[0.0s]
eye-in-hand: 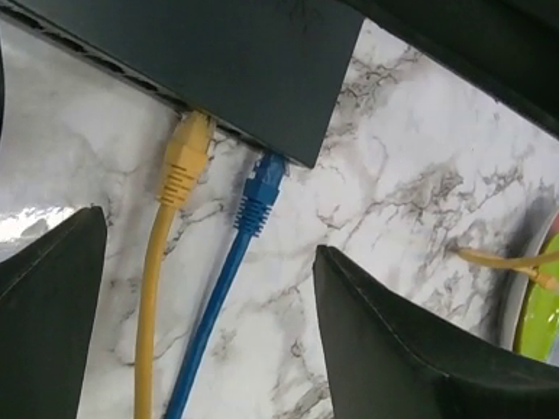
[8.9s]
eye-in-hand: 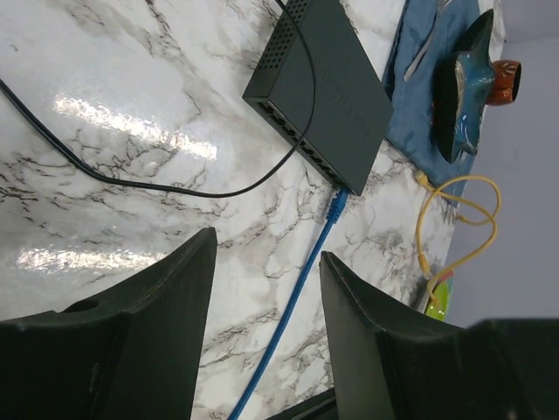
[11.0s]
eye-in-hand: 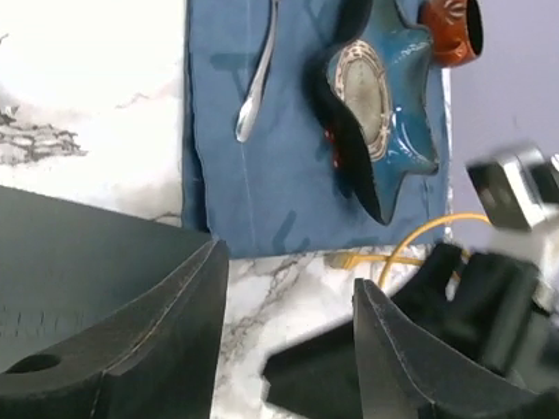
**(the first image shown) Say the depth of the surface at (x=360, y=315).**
roughly 10.0 cm

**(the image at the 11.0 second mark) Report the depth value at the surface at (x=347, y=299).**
roughly 46.2 cm

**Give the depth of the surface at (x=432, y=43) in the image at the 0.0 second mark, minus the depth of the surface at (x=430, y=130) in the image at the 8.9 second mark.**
-31.5 cm

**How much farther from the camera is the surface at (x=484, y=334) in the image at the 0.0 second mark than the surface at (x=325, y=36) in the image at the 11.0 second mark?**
14.6 cm

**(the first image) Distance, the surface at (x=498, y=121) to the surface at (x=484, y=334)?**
roughly 21.1 cm

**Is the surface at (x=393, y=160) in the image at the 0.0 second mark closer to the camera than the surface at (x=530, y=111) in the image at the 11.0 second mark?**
yep

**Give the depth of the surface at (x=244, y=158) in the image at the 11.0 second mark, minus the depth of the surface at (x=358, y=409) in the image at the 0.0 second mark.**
23.3 cm

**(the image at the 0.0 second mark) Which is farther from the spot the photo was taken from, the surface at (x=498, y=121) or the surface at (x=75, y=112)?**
the surface at (x=498, y=121)

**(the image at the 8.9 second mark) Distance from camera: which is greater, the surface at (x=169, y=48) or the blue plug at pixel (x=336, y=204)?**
the blue plug at pixel (x=336, y=204)

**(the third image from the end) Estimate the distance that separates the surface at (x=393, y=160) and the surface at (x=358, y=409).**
roughly 25.4 cm

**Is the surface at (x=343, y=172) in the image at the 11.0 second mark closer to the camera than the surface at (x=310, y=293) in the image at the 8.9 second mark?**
nope

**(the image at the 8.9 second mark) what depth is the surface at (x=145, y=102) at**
roughly 18.2 cm

